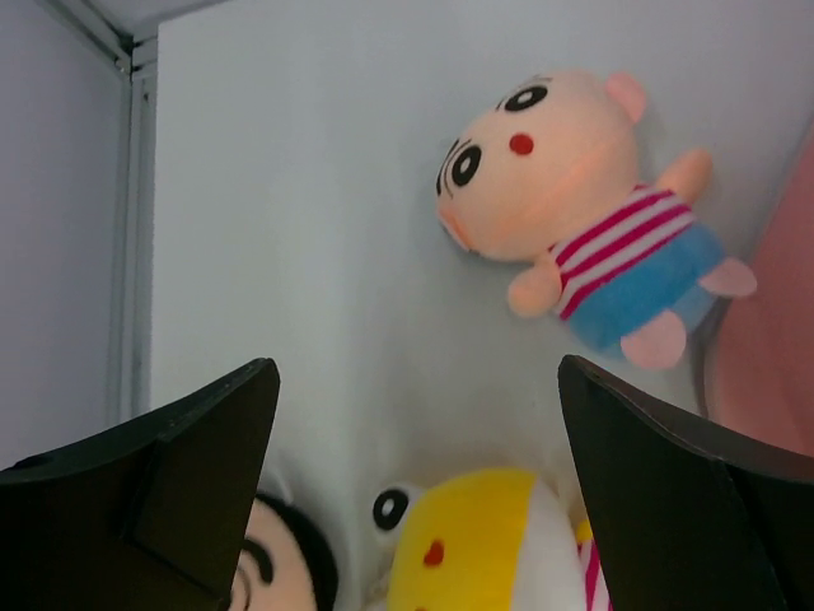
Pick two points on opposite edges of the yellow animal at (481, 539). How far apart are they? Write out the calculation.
Real span ≈ 9.5 cm
Edge pixels: (386, 539), (575, 539)
Span in pixels = 575 - 386 = 189 px
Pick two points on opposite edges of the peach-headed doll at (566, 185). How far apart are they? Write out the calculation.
Real span ≈ 15.2 cm
Edge pixels: (493, 107), (696, 324)
Span in pixels = √((696 - 493)² + (324 - 107)²) = 297 px
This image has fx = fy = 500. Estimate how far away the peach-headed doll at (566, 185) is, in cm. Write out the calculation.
Distance = focal length · real span / span in pixels = 500 · 15.2 / 297 = 25.6 cm
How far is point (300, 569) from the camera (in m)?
0.245
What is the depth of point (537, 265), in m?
0.267
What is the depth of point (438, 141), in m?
0.362
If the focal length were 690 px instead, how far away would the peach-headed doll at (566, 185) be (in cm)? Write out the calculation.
Distance = focal length · real span / span in pixels = 690 · 15.2 / 297 = 35.3 cm
